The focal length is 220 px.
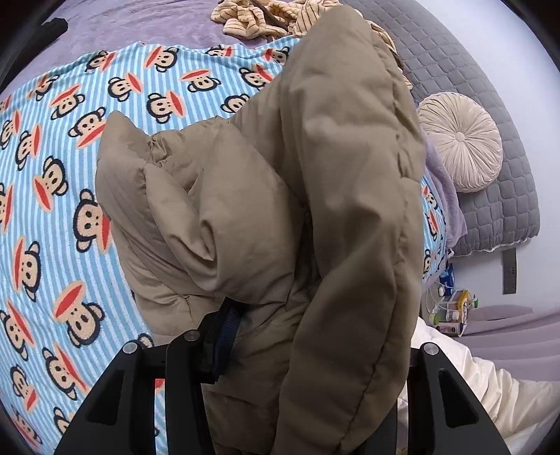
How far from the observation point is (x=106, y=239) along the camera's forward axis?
206 mm

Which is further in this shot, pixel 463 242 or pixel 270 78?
pixel 463 242

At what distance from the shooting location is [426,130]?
0.531 m

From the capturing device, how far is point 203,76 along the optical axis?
0.323 m

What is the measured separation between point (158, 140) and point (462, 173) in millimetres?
795

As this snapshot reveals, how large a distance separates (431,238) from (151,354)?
1.965 ft

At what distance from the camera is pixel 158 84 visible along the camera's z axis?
27.3 centimetres

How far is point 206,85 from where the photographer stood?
32.2 cm

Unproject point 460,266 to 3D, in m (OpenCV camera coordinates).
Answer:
(0.956, 0.149, 0.861)

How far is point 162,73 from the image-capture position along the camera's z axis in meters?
0.277

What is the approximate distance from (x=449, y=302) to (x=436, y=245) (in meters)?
0.610

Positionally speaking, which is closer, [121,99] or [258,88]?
[121,99]

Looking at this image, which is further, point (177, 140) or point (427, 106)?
point (427, 106)

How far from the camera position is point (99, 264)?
196 millimetres

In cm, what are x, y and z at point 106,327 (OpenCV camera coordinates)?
(-21.6, 10.9, 18.3)

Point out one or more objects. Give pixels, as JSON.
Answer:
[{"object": "grey quilted headboard", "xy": [489, 86]}]

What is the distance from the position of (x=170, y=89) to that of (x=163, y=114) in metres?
0.071

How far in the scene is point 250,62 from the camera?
1.145 ft
